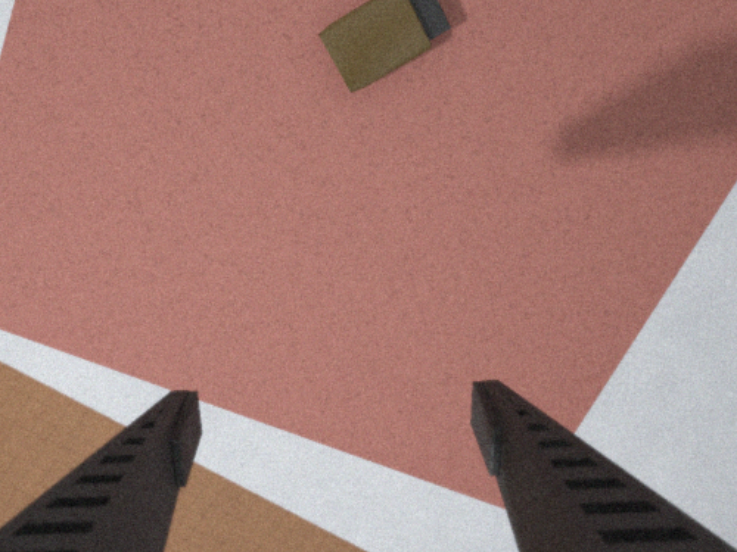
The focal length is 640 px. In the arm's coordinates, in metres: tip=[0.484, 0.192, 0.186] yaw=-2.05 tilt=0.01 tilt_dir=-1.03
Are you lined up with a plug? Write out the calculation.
Plug: pixel (385, 33)
Spot straight below the gripper: (330, 237)
Error right in the image ≈ 0.025 m
Error up in the image ≈ 0.089 m
Image right, in the arm's axes = (cos(yaw), sin(yaw)) = (cos(-2.05), sin(-2.05)) = (-0.461, -0.887)
Image up, in the arm's axes = (-sin(yaw), cos(yaw)) = (0.887, -0.461)
Move = error right × image right + error up × image up = 0.025 × (-0.461, -0.887) + 0.089 × (0.887, -0.461) = (0.067, -0.063) m
New position = tip + move = (0.484, 0.192) + (0.067, -0.063) = (0.551, 0.129) m
Distance to move = √(0.067² + (-0.063)²) = 0.092 m
Lined up (within 0.02 m)? 0.092 ≥ 0.02, so no
